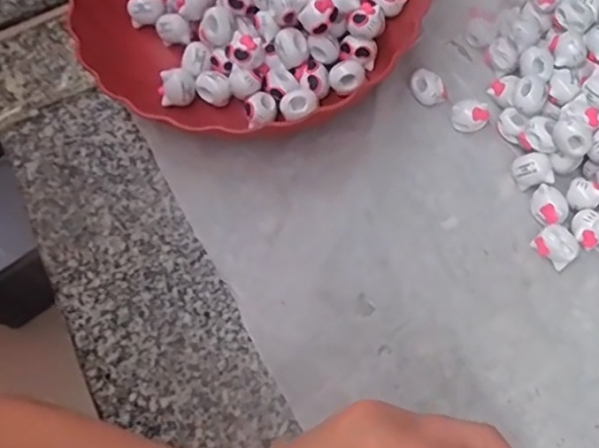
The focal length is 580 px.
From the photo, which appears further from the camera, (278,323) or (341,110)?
(341,110)

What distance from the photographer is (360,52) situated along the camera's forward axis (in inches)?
15.84

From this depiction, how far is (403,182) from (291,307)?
0.356 feet

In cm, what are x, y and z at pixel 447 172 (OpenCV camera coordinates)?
(10.2, -3.5, 38.1)

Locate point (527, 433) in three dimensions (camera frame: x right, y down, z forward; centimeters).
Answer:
(13.1, 12.0, 31.8)

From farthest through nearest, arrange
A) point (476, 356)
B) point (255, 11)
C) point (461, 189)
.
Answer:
point (255, 11), point (461, 189), point (476, 356)

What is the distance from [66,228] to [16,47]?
0.17 m

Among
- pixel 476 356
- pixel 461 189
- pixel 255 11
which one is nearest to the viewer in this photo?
pixel 476 356

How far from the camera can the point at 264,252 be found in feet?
1.26

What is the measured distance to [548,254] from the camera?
336mm

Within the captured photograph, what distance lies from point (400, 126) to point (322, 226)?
0.297 feet

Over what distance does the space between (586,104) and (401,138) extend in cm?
12.3

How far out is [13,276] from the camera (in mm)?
1106

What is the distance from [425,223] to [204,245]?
0.15 meters

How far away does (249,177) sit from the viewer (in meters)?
0.41

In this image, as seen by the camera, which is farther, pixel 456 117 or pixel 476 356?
pixel 456 117

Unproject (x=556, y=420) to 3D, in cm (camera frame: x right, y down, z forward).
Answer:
(14.8, 11.3, 31.5)

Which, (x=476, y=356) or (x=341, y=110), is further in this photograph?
(x=341, y=110)

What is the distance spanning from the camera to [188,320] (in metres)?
0.38

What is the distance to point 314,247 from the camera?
0.37 meters

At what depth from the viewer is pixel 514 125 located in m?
0.36

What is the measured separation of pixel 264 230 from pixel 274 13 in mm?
147

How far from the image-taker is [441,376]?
340 mm
